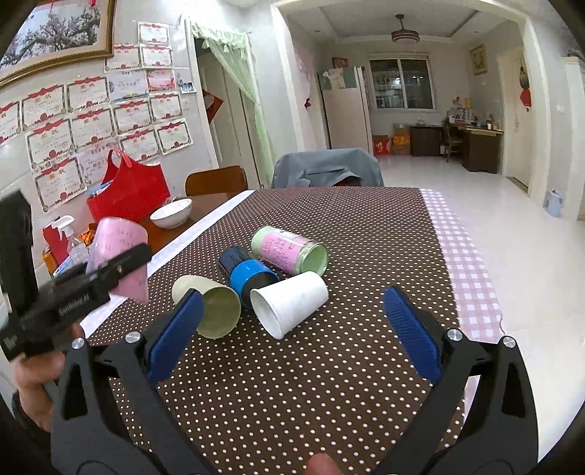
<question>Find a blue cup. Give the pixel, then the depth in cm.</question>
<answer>column 247, row 272, 31.3 cm</answer>
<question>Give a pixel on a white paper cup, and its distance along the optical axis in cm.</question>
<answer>column 289, row 301, 26.2 cm</answer>
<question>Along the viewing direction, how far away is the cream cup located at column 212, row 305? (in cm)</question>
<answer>32.0 cm</answer>
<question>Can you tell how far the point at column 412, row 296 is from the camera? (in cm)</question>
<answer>28.9 cm</answer>
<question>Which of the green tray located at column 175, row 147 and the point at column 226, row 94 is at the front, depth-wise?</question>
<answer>not in the image</answer>
